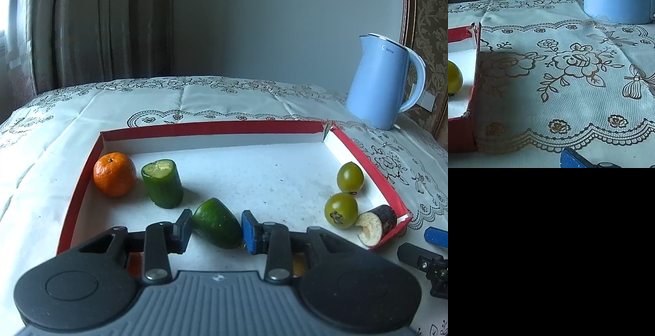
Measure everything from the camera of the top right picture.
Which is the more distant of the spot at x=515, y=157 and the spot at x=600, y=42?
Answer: The spot at x=600, y=42
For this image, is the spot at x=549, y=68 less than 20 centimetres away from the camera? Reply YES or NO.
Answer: NO
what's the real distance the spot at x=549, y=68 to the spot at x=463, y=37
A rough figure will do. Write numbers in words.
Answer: Thirteen centimetres
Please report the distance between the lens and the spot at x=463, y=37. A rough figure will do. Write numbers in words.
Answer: Thirty-one centimetres
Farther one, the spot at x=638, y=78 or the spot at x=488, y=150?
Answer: The spot at x=638, y=78
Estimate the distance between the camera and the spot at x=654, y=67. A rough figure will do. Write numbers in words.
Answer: Twenty-eight centimetres
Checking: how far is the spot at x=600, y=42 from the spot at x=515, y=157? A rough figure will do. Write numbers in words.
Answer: Twenty-three centimetres
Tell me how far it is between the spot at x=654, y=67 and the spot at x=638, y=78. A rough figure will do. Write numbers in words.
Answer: Four centimetres
